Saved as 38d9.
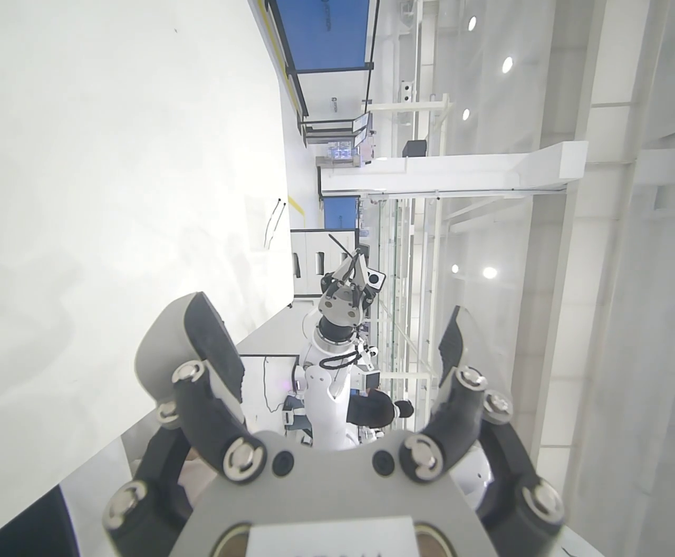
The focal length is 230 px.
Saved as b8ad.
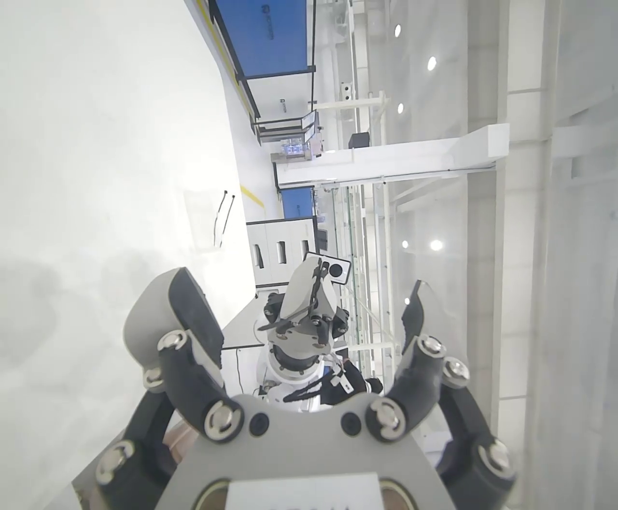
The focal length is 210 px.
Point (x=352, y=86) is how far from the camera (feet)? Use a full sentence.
In this image, the depth of point (x=352, y=86) is roughly 12.3 feet.

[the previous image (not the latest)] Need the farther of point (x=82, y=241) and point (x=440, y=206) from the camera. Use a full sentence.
Of point (x=82, y=241) and point (x=440, y=206), the camera is farther from point (x=440, y=206).

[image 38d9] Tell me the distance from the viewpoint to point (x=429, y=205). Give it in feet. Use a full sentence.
Measured from the camera, point (x=429, y=205) is 13.3 feet away.

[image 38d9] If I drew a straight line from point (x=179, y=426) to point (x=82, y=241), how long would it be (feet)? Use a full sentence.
The distance of point (x=179, y=426) from point (x=82, y=241) is about 0.5 feet.

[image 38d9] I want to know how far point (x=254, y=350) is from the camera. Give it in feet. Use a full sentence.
The z-distance from the camera to point (x=254, y=350) is 4.4 feet.

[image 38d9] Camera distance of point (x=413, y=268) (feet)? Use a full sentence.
Looking through the camera, point (x=413, y=268) is about 14.4 feet away.

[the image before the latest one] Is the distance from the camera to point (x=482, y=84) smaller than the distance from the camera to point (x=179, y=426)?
No

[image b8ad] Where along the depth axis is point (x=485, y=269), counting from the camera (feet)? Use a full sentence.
Point (x=485, y=269) lies at roughly 9.8 feet from the camera.

